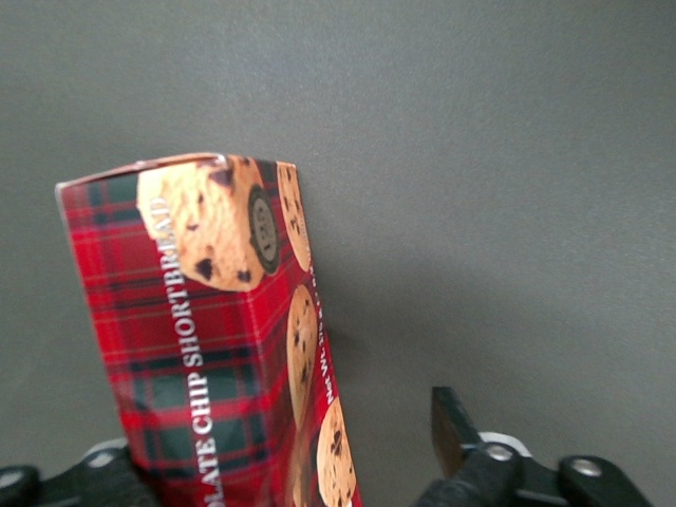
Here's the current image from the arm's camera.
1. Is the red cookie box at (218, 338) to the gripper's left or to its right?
Left.
